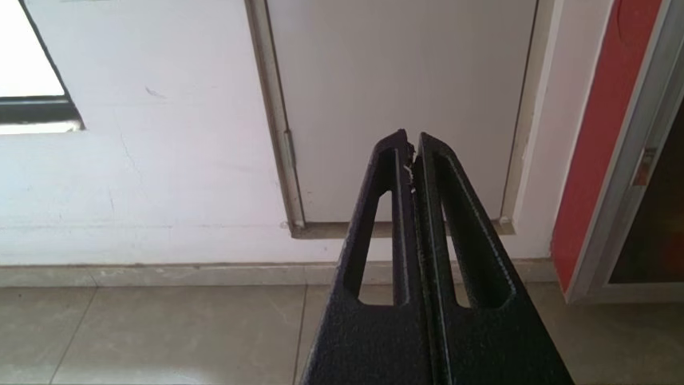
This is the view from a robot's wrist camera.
1. Which is nearer to us in this shot, the point at (x=179, y=130) or the point at (x=253, y=13)?
a. the point at (x=253, y=13)
b. the point at (x=179, y=130)
a.
2. closer to camera: the point at (x=73, y=200) or the white door seen at (x=396, y=38)?
a. the point at (x=73, y=200)
b. the white door seen at (x=396, y=38)
b.
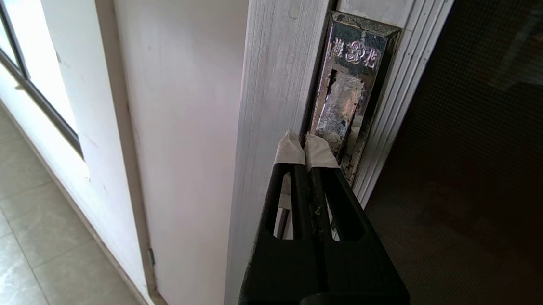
3. Which is nearer to us in this shot, the point at (x=229, y=125) or the point at (x=43, y=291)?
a. the point at (x=229, y=125)
b. the point at (x=43, y=291)
a.
4. closer to camera: the point at (x=43, y=246) or the point at (x=128, y=69)?
a. the point at (x=43, y=246)
b. the point at (x=128, y=69)
b.
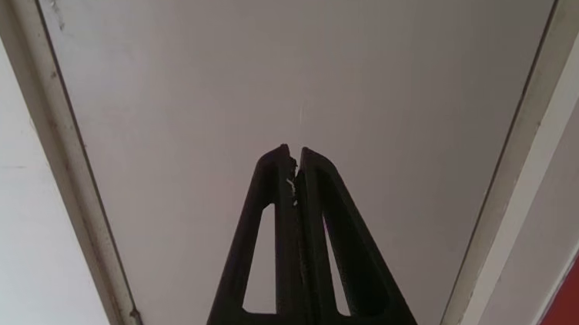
5. Which is nearer to us in this shot, the point at (x=153, y=271) or the white door seen at (x=295, y=18)?
a. the point at (x=153, y=271)
b. the white door seen at (x=295, y=18)
b.
6. closer to camera: the point at (x=71, y=293) or the point at (x=8, y=71)?
a. the point at (x=71, y=293)
b. the point at (x=8, y=71)
b.
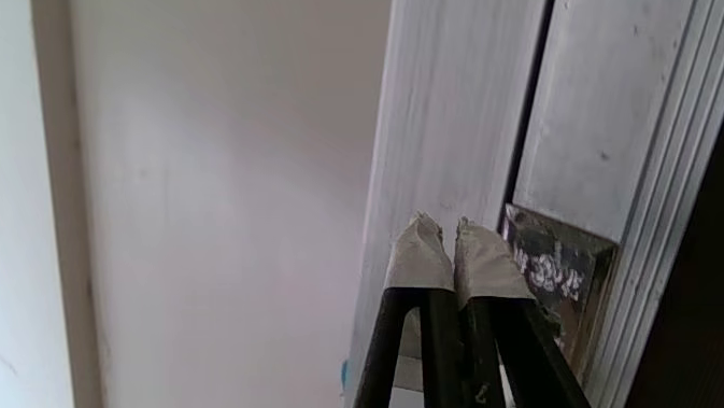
7. Which is nearer to us in this shot, the point at (x=219, y=205) or the point at (x=301, y=131)?
a. the point at (x=219, y=205)
b. the point at (x=301, y=131)
b.
8. closer to camera: the point at (x=198, y=391) or the point at (x=272, y=335)?
a. the point at (x=272, y=335)
b. the point at (x=198, y=391)
a.
